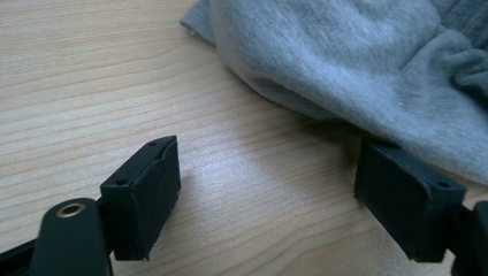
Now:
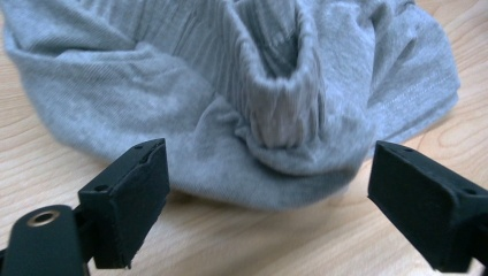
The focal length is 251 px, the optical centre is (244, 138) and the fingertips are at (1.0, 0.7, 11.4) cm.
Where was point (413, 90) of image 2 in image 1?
out of view
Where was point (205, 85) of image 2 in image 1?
[432, 12]
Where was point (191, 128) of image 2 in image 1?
[394, 70]
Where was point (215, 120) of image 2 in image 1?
[438, 60]
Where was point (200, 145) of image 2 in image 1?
[409, 93]
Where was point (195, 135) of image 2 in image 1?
[399, 79]
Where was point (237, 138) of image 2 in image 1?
[461, 89]
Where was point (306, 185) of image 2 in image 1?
out of view
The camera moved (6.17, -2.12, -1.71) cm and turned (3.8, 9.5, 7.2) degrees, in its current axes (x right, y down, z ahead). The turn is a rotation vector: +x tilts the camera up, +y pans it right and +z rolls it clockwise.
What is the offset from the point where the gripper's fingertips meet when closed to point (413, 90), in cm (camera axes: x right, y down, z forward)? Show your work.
Same point in image 1: out of view, so can't triangulate
Depth ≈ 17.8 cm
Right of the camera ≈ 12.2 cm
Down from the camera ≈ -3.4 cm
From the fingertips = (right, down, depth) − fingertips = (12.2, -3.4, 17.8) − (1.0, 0.7, 11.4) = (11.2, -4.1, 6.4) cm
If I closed now, would that point be between the fingertips? no
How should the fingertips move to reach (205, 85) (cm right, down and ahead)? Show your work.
Same point in image 1: (432, 12)
Lens distortion: small
Without the rotation = (432, 12) rotated by (-3.8, -9.5, -7.2) degrees = (356, 26)
Disparity in x = 356 − 205 = 151 px
Pixels from centre = 356 − 244 = 112 px
Depth = (focal length × move right − pixels from centre × move ahead) / disparity = (251 × 6.17 − 112 × (-1.71)) / 151 = (1548.67 − (-191.52)) / 151 = 1740.19 / 151 = 11.5 cm
Right of the camera = (x − centre x) × depth / focal length = (205 − 244) × 11.5 / 251 = -1.8 cm
Down from the camera = (y − centre y) × depth / focal length = (85 − 138) × 11.5 / 251 = -2.4 cm
From the fingertips = (right, down, depth) − fingertips = (-1.8, -2.4, 11.5) − (1.0, 0.7, 11.4) = (-2.8, -3.1, 0.1) cm
If I closed now, would that point be between the fingertips? no
